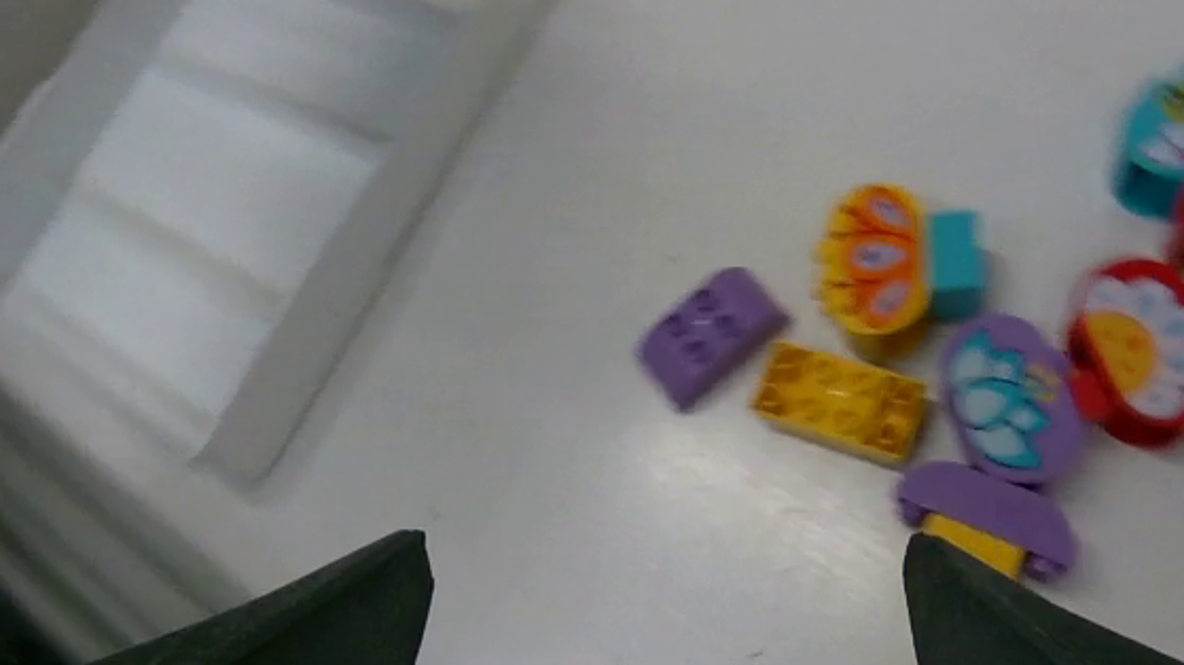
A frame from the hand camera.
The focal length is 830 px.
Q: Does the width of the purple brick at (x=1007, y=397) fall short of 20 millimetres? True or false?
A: False
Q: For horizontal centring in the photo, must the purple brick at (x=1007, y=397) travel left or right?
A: left
